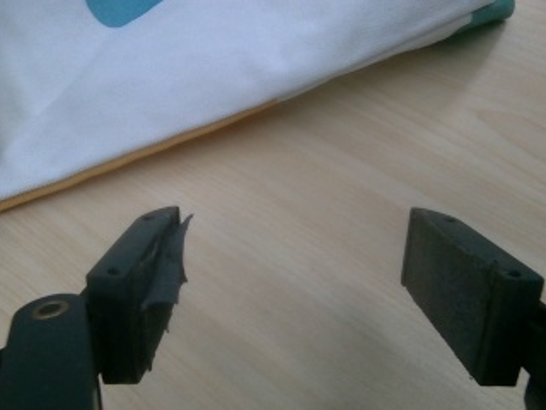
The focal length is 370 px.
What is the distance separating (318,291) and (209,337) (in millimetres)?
45

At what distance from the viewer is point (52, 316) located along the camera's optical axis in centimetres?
6.2

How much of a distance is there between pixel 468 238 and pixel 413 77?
134 mm

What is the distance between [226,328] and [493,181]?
128mm

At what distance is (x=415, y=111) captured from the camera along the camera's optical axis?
18.0 cm

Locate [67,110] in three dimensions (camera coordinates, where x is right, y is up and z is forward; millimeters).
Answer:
(-104, 48, 183)

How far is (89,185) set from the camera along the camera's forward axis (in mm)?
171

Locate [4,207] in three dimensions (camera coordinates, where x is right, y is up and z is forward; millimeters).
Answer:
(-125, -1, 167)

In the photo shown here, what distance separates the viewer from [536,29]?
19.8 cm

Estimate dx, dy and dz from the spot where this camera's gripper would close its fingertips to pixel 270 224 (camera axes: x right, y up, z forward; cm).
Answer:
(-0.6, -0.2, 4.4)

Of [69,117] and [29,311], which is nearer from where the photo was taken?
[29,311]

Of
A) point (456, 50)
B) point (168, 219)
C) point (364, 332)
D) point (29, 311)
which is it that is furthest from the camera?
point (456, 50)

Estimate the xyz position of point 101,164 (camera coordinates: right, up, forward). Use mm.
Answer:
(-80, 19, 169)

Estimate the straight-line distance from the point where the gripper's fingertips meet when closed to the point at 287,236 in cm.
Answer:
4.2

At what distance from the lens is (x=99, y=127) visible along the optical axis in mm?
176

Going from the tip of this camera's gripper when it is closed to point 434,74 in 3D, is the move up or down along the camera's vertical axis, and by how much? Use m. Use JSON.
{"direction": "up", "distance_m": 0.072}

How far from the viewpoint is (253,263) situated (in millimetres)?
148

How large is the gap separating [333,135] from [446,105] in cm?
5.7

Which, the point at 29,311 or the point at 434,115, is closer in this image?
the point at 29,311

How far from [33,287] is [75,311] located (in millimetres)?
108

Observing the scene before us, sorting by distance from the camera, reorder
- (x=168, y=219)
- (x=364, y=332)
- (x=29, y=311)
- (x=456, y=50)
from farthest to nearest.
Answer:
(x=456, y=50) → (x=364, y=332) → (x=168, y=219) → (x=29, y=311)

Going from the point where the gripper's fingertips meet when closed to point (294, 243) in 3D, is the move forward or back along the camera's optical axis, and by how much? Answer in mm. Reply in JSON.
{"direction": "forward", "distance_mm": 40}

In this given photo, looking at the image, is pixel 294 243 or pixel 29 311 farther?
pixel 294 243

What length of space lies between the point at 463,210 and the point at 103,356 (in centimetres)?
14.4

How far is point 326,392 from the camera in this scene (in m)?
0.128

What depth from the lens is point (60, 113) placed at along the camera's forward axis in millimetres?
183

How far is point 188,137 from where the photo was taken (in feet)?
0.573
